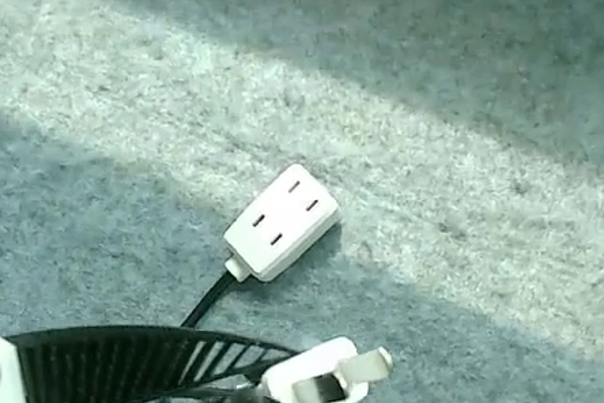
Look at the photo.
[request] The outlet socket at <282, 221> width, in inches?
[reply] around 1.3 in
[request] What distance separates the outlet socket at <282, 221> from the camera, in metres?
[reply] around 0.273 m
